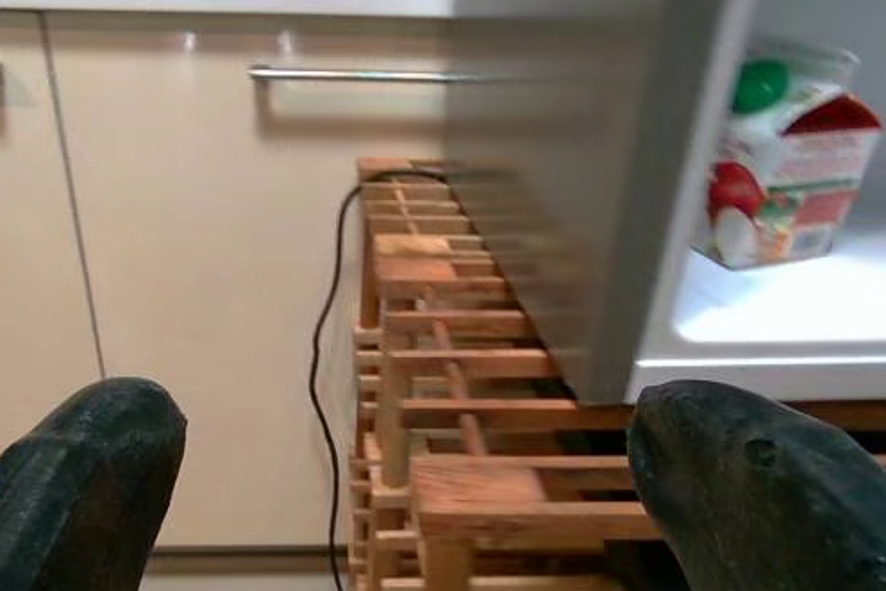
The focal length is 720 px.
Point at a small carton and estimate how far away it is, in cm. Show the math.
Location: (801, 138)
Endpoints: (759, 265), (827, 51)
Span in the image = sqrt((827 - 759)^2 + (265 - 51)^2) = 225 px
Actual span: about 10.9 cm
Distance = focal length * actual span / span in the image = 720 * 10.9 / 225 = 34.9 cm
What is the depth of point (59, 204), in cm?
73.8
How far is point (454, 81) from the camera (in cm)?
64.0
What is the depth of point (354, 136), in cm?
70.8
